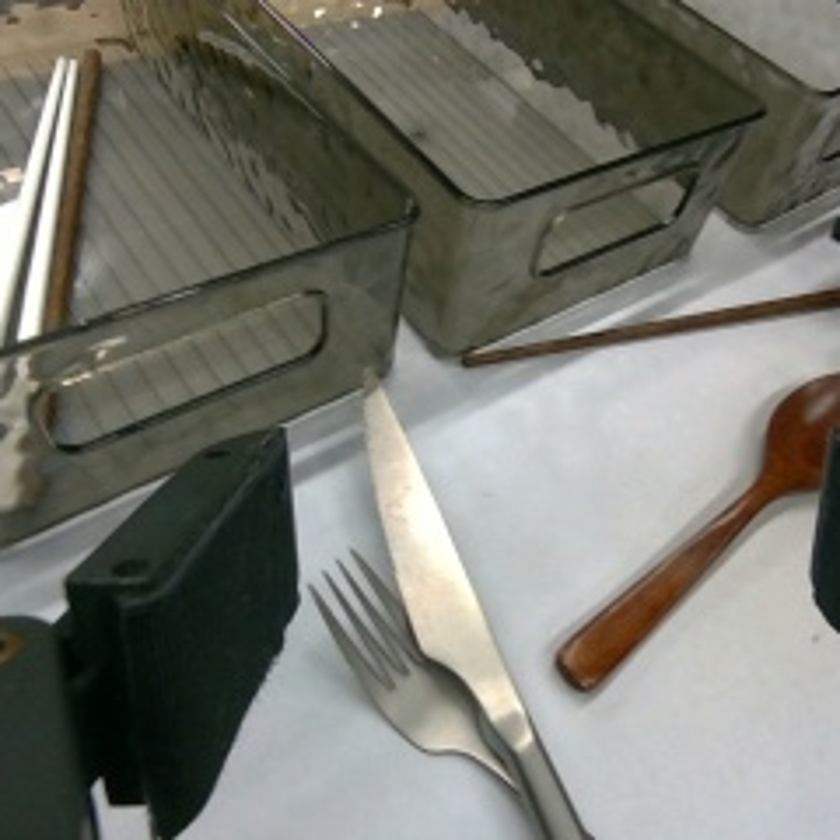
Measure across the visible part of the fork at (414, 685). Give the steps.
Physical size ≈ 2.0 cm
Opposite edges: (383, 709), (442, 665)
Size in pixels = √((442 − 383)² + (709 − 665)²) = 74 px
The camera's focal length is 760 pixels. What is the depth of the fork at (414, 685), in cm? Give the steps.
Distance = focal length × physical size ÷ size in pixels = 760 × 2.0 ÷ 74 = 20.5 cm
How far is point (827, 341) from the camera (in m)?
0.345
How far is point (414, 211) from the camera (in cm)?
22.8
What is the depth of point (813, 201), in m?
0.411
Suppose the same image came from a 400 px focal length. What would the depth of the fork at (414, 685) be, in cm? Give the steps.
Distance = focal length × physical size ÷ size in pixels = 400 × 2.0 ÷ 74 = 10.8 cm
